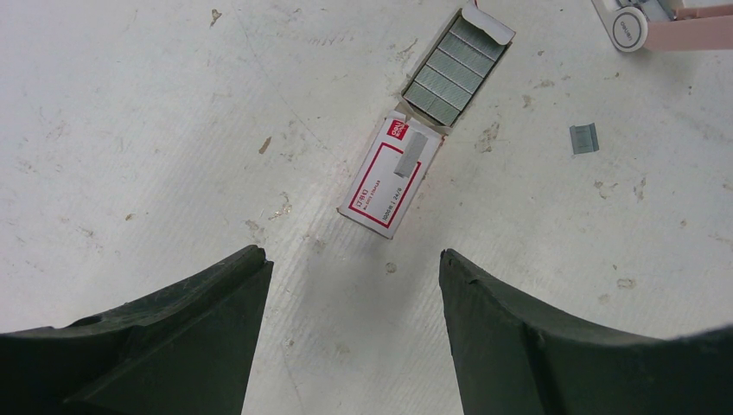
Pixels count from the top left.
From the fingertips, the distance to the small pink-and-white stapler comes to 22.0 cm.
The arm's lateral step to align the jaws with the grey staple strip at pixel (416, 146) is 3.4 cm to the right.
